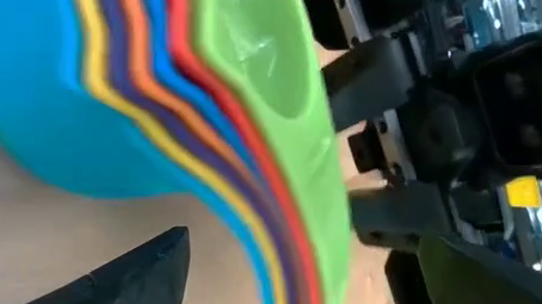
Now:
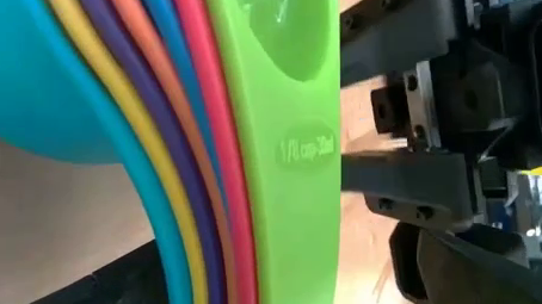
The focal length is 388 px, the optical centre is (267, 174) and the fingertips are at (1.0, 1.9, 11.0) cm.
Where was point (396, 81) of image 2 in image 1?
[370, 126]
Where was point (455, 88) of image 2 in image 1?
[420, 128]
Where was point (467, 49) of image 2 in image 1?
[426, 94]
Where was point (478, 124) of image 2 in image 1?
[444, 155]
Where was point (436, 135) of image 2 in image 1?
[411, 169]
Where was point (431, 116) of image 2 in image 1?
[404, 153]
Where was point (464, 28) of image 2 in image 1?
[419, 78]
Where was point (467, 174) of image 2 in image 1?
[442, 199]
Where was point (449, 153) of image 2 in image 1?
[424, 183]
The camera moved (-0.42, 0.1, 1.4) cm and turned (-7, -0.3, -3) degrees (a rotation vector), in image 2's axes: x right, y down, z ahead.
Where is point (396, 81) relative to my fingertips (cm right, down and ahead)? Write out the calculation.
Same point in image 1: (370, 126)
Lens distortion: small, but the parallax is too slight for a reliable depth
Estimated depth ≈ 16.8 cm
Right of the camera = (x - centre x) * depth / focal length = (396 - 267) * 16.8 / 388 = 5.6 cm
Down from the camera = (y - centre y) * depth / focal length = (81 - 174) * 16.8 / 388 = -4.0 cm
Offset = (right, down, depth) - fingertips = (5.6, -4.0, 16.8) - (1.0, 1.9, 11.0) = (4.6, -5.9, 5.8) cm
Between the fingers? no
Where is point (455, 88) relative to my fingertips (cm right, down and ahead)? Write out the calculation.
Same point in image 1: (420, 128)
Lens distortion: small
Without the rotation = (420, 128) rotated by (7, 0.3, 3) degrees = (429, 87)
Parallax in x = 429 - 455 = -26 px
Pixels from centre = 429 - 267 = 162 px
Depth = (focal length * move right - pixels from centre * move ahead) / parallax = (388 * (-0.42) - 162 * 1.4) / (-26) = (-162.96 - 226.8) / (-26) = -389.76 / (-26) = 15.0 cm
Right of the camera = (x - centre x) * depth / focal length = (455 - 267) * 15.0 / 388 = 7.3 cm
Down from the camera = (y - centre y) * depth / focal length = (88 - 174) * 15.0 / 388 = -3.3 cm
Offset = (right, down, depth) - fingertips = (7.3, -3.3, 15.0) - (1.0, 1.9, 11.0) = (6.3, -5.2, 4.0) cm
Between the fingers? no
